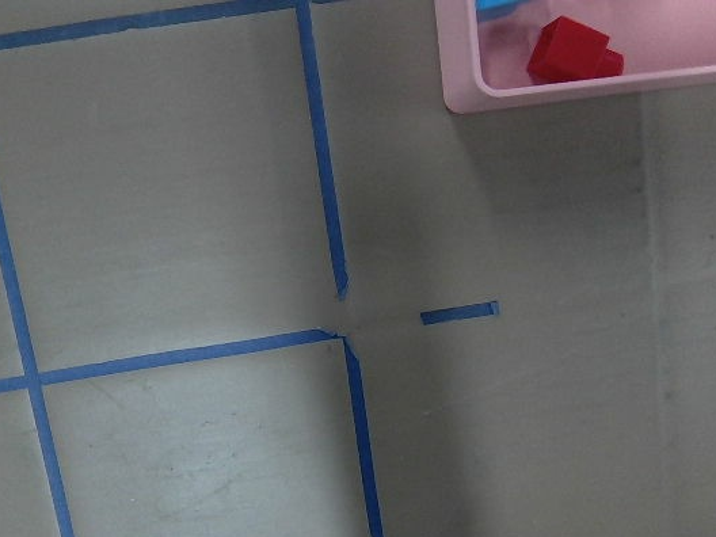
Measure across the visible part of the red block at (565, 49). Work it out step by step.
Actual size ~ 5.3 cm
Endpoints: (533, 49), (612, 49)
Size in pixels = 612 - 533 = 79 px
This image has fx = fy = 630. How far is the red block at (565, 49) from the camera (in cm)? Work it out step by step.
Depth = focal length * actual size / size in pixels = 630 * 5.3 / 79 = 42.3 cm
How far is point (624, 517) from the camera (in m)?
0.515
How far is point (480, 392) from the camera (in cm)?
49.4
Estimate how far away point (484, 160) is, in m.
0.467
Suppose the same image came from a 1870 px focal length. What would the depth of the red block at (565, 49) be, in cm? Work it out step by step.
Depth = focal length * actual size / size in pixels = 1870 * 5.3 / 79 = 125.5 cm
